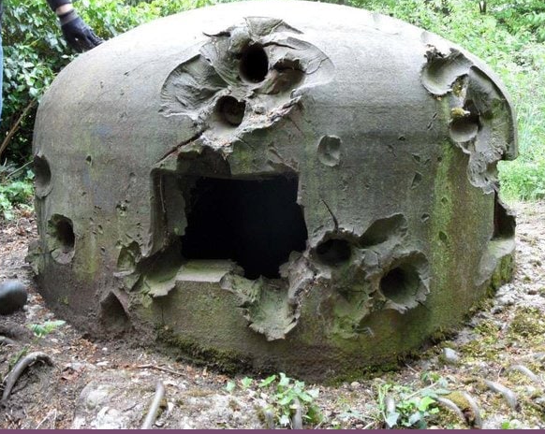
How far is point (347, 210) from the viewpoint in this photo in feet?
8.47

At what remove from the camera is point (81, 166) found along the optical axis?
2958 mm

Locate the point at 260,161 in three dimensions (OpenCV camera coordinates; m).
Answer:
(-0.04, -0.21, 2.59)

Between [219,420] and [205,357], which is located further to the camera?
[205,357]

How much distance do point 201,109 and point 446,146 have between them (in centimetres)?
99

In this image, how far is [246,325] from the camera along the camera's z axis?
270 cm

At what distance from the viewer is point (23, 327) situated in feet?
10.1

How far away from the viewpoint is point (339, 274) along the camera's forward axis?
104 inches

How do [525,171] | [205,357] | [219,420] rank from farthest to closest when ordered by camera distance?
[525,171] > [205,357] > [219,420]

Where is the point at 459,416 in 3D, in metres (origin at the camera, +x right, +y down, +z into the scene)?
(0.66, 0.70, 2.37)

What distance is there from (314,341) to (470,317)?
0.85 m

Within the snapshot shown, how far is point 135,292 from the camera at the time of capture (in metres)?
2.86

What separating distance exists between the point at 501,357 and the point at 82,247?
188cm

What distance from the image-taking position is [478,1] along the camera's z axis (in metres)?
12.6

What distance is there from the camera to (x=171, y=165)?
8.79ft

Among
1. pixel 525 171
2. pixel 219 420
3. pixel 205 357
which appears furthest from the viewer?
pixel 525 171

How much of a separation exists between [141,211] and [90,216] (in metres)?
0.32

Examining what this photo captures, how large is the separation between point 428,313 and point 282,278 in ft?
2.08

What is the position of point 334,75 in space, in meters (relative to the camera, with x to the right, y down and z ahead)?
(0.24, -0.54, 2.60)

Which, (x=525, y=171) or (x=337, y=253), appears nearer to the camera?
(x=337, y=253)

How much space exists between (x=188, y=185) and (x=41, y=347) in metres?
0.96

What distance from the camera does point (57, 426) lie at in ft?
7.91
